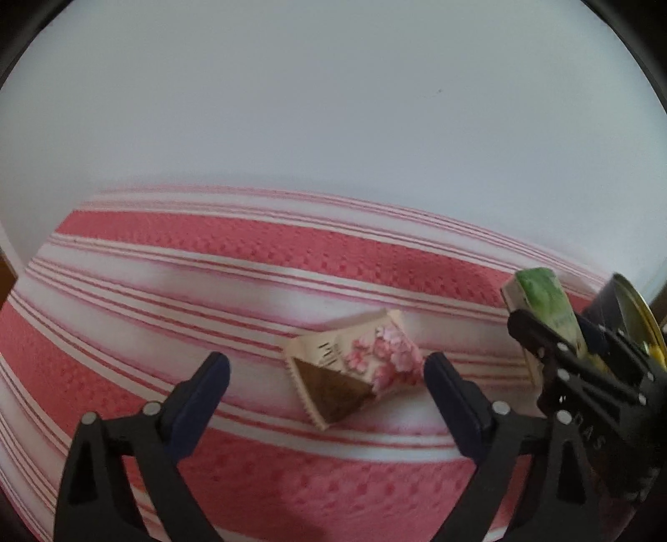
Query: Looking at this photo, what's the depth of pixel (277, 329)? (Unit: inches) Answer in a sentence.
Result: Pixel (277, 329) is at a depth of 6.1 in.
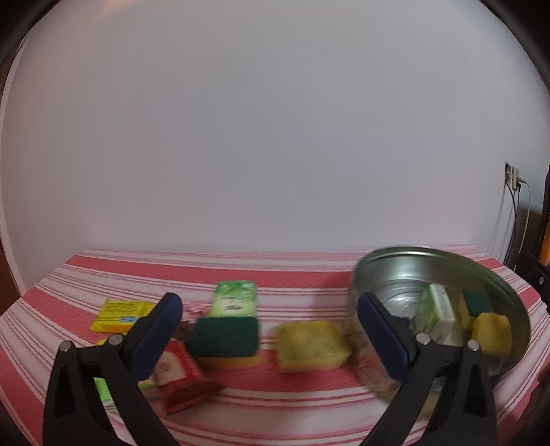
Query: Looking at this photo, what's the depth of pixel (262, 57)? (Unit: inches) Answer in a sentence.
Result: Pixel (262, 57) is at a depth of 10.8 in.
